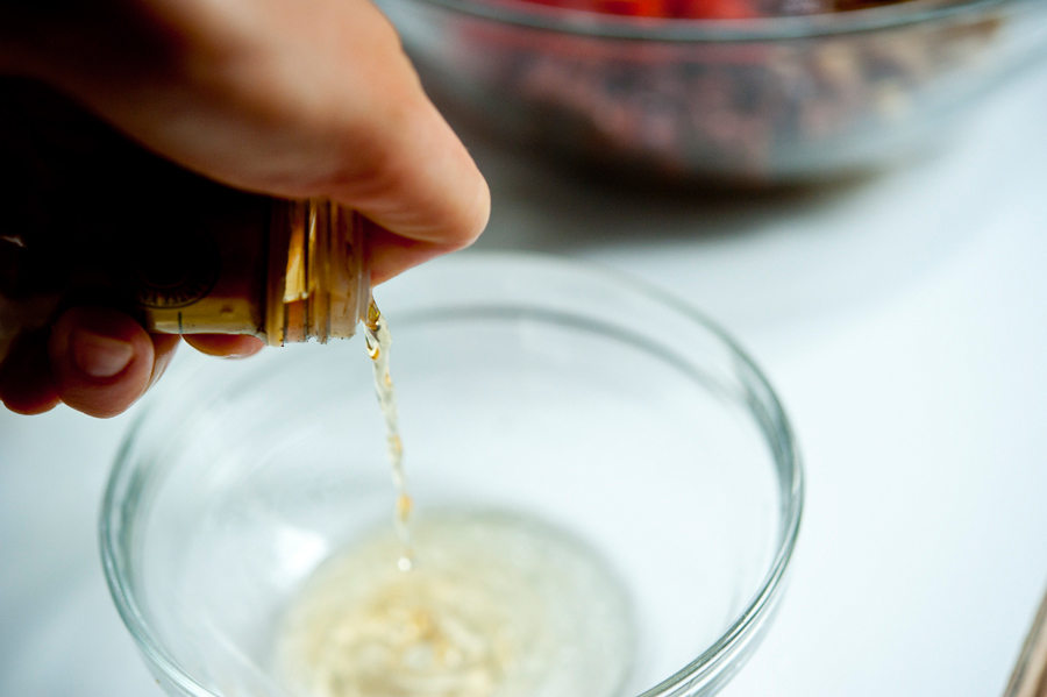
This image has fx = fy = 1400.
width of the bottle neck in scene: 2.5 centimetres
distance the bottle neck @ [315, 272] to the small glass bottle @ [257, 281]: 1.0 centimetres
